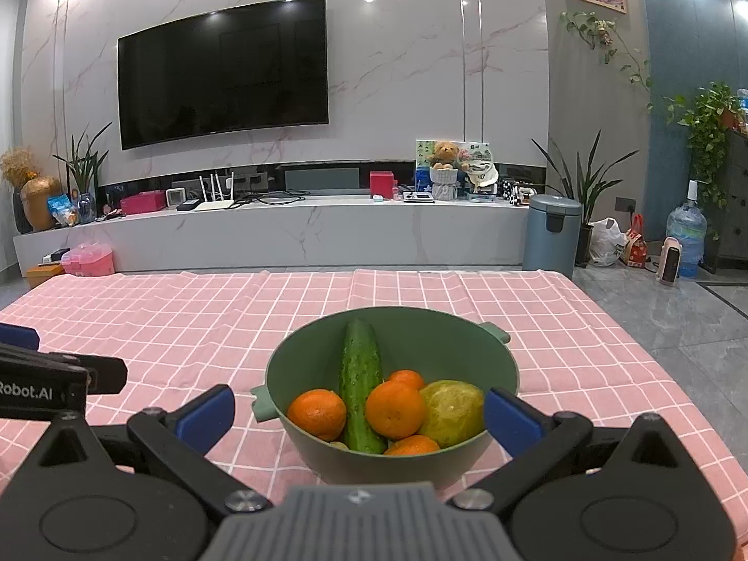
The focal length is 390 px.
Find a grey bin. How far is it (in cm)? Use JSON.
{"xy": [554, 217], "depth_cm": 140.9}
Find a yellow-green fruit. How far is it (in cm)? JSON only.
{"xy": [454, 421], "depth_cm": 27.0}
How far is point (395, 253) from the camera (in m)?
1.846
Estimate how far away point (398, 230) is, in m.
1.799
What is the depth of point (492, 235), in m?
1.787
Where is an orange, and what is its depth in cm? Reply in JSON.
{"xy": [319, 411], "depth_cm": 27.5}
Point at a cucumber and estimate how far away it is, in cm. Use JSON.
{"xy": [362, 374], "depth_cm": 31.8}
